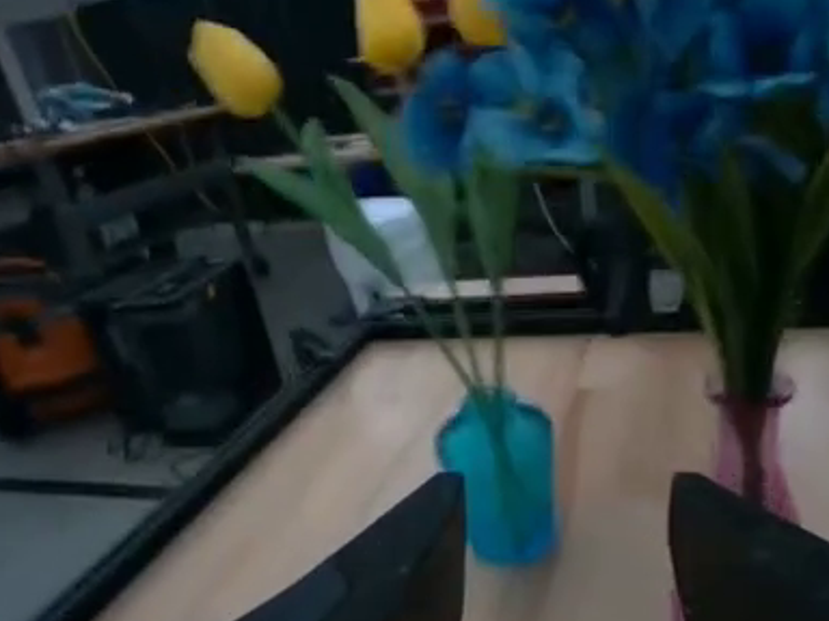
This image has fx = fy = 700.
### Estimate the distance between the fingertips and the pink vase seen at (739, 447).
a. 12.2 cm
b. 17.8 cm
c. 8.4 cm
b.

